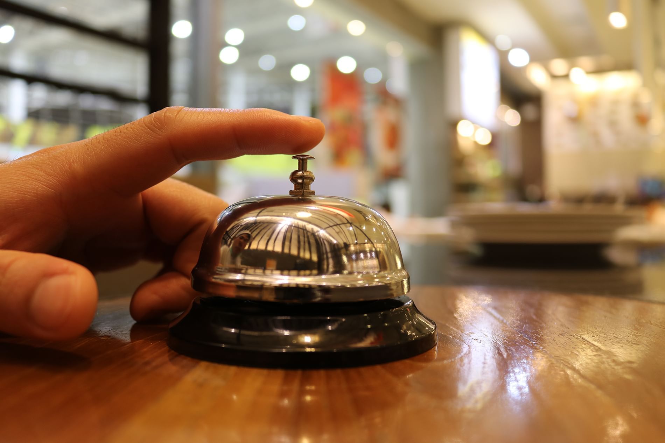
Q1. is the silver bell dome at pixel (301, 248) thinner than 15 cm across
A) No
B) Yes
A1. B

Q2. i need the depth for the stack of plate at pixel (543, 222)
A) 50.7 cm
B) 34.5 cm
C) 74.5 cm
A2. C

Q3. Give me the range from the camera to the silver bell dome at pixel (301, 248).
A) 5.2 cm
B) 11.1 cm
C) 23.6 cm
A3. C

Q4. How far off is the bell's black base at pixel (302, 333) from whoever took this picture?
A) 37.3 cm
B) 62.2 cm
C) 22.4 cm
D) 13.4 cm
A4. C

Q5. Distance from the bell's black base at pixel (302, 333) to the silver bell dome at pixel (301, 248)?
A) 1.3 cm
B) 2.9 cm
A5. B

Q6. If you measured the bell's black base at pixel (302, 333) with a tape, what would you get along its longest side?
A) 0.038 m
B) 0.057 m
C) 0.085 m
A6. C

